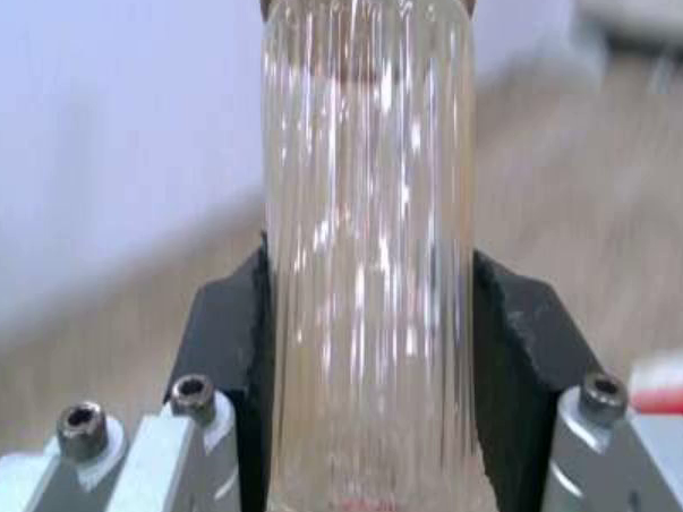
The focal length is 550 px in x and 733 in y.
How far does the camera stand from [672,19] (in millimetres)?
1106

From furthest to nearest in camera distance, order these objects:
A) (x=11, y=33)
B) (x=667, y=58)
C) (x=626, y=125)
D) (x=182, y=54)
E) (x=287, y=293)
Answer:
(x=667, y=58) > (x=626, y=125) > (x=182, y=54) > (x=11, y=33) > (x=287, y=293)

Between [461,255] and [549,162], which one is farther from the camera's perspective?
[549,162]

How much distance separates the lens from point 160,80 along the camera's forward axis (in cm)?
68.0

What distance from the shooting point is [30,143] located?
0.600m

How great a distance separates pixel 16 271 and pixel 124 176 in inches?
5.95

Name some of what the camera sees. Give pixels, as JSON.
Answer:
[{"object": "clear ribbed bottle", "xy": [369, 249]}]

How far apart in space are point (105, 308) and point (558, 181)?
1.931ft

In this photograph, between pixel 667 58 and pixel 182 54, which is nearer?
pixel 182 54

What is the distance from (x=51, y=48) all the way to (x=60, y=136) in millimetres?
74

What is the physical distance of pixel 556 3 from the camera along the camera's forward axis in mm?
1161

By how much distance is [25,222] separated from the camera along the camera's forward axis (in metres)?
0.620

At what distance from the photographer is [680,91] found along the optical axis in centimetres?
92.1

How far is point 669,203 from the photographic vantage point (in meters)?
0.697

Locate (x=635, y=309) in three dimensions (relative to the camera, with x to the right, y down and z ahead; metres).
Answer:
(0.297, 0.041, 0.566)

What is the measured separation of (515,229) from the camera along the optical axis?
0.680 metres

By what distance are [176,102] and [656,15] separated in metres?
0.960

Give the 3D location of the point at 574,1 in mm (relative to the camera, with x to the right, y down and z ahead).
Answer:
(465, -381, 1133)
